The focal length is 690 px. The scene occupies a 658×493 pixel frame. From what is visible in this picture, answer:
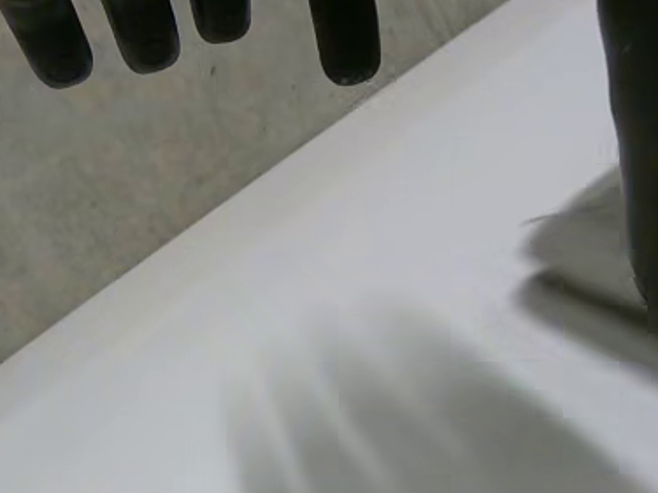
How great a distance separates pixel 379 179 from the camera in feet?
1.509

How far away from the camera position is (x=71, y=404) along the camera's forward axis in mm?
441

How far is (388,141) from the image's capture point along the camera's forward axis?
51.7cm

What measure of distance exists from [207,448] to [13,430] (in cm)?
22.5

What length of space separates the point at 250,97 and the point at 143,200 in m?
0.134

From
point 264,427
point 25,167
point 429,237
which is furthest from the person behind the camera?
point 25,167

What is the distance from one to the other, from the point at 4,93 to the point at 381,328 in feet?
1.395

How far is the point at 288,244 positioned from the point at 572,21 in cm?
26.8

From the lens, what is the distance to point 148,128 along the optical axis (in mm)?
606

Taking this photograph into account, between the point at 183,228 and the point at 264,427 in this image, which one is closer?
the point at 264,427

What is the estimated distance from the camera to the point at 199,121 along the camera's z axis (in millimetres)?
617

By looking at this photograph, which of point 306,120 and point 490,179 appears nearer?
point 490,179

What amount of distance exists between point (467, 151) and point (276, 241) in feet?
0.467

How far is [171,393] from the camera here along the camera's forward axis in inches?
14.62

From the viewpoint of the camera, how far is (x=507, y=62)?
1.679 feet

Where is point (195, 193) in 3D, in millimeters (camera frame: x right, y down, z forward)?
(-122, -48, 631)

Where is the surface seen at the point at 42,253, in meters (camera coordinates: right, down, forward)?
(-0.251, 0.006, 0.608)

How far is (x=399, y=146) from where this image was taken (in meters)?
0.494

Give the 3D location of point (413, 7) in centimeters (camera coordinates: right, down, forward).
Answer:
(8.0, -22.7, 64.5)

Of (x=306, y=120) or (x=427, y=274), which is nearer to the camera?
(x=427, y=274)

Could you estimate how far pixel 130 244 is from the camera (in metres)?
0.626

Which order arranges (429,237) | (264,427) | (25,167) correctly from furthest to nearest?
(25,167) → (429,237) → (264,427)

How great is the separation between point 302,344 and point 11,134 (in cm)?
37.9
